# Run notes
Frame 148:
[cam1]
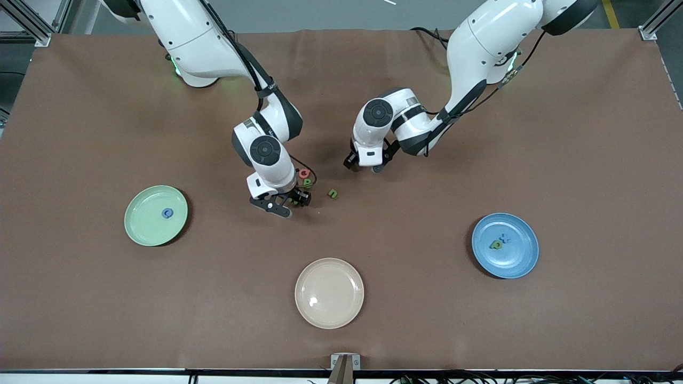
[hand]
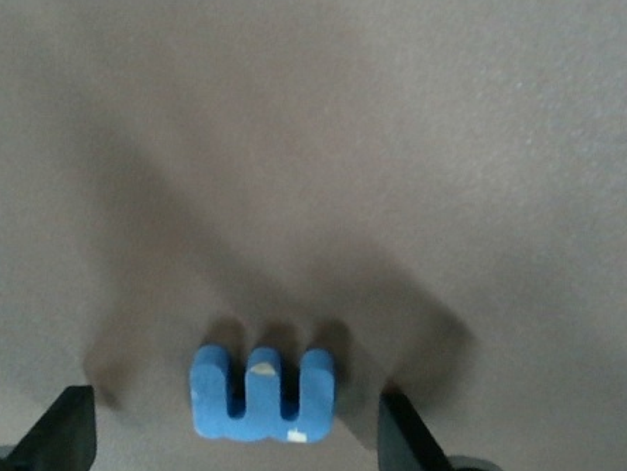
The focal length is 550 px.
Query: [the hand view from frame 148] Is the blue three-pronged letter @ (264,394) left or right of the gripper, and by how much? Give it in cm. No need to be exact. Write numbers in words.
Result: One centimetre right.
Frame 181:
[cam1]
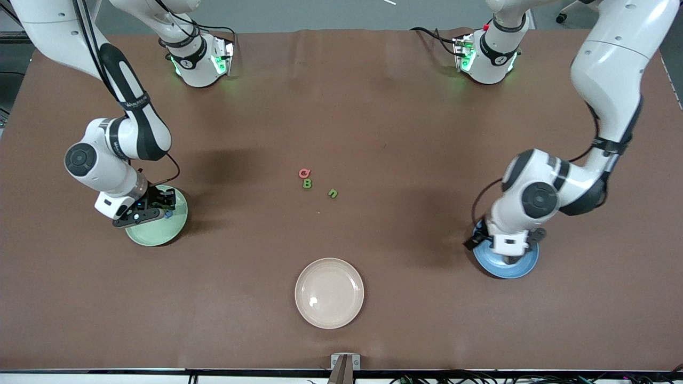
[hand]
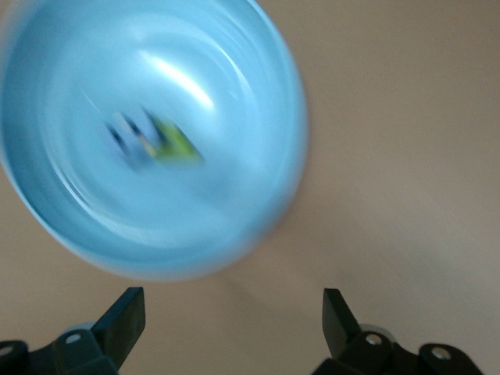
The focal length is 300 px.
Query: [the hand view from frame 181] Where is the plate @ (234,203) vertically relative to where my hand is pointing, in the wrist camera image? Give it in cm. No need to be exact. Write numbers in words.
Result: Five centimetres up.
